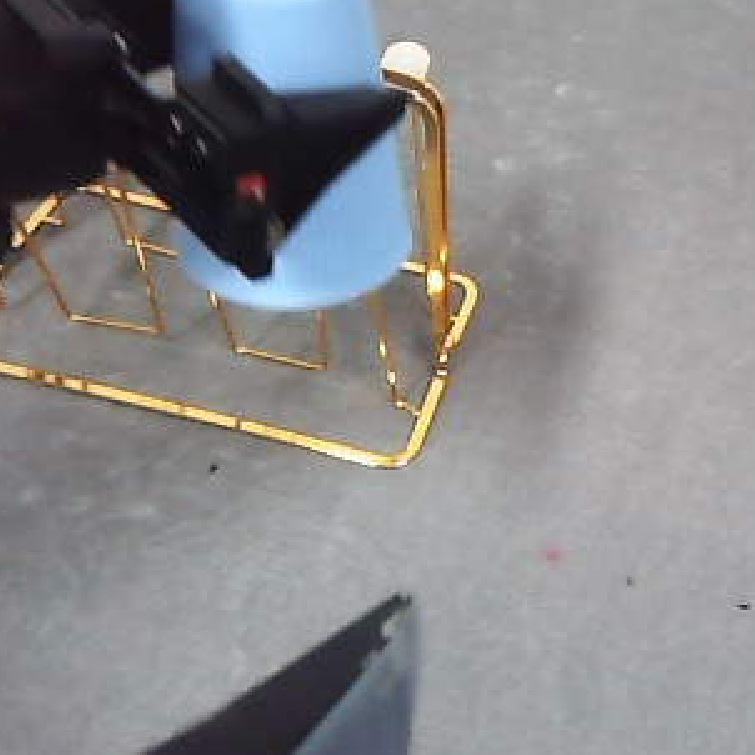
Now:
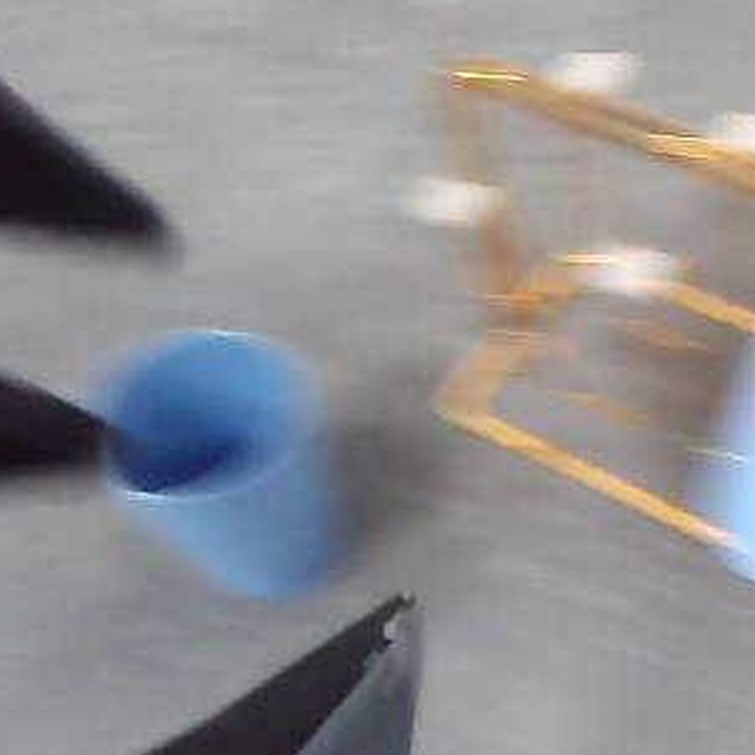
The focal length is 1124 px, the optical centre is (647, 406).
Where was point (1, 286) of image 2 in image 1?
out of view
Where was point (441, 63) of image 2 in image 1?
out of view
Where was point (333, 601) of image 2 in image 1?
out of view
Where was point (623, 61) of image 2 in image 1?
out of view
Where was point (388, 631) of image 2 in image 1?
on the gripper
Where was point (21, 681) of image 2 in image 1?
out of view
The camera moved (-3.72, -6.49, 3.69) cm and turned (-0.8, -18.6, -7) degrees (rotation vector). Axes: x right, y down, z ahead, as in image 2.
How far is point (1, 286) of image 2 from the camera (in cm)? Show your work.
Match in image 1: out of view, so can't triangulate
Depth by eye ≈ 62.3 cm
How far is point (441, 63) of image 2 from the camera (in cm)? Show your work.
Match in image 1: out of view, so can't triangulate
Depth by eye ≈ 72.7 cm
